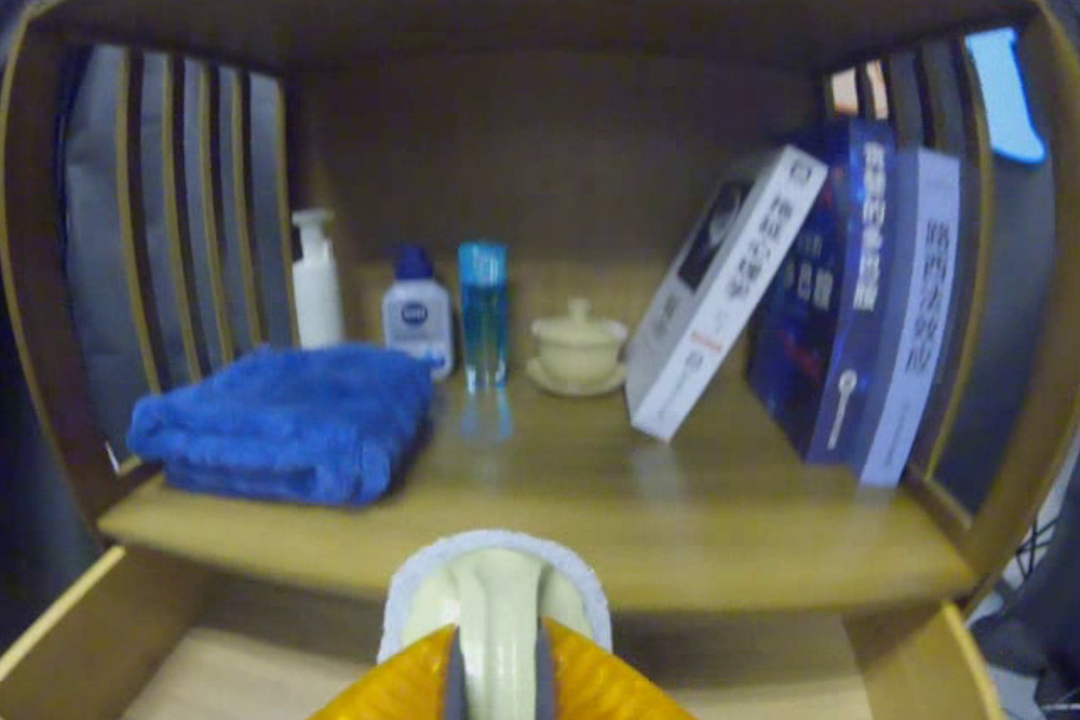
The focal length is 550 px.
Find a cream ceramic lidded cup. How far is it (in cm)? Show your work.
Pixel: (577, 345)
Opposite edges: (530, 342), (621, 352)
Size in the image = √((621 - 530)² + (352 - 342)²) = 92 px
Real size ≈ 7.5 cm
Depth = focal length · real size / size in the image = 550 · 7.5 / 92 = 44.8 cm
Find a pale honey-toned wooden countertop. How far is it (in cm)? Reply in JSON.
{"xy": [590, 534], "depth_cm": 29.1}
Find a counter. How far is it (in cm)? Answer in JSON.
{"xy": [688, 534], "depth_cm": 28.6}
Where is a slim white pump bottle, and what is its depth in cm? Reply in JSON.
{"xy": [318, 281], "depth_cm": 46.7}
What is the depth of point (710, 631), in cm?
34.9
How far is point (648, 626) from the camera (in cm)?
36.0
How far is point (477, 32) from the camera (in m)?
0.361
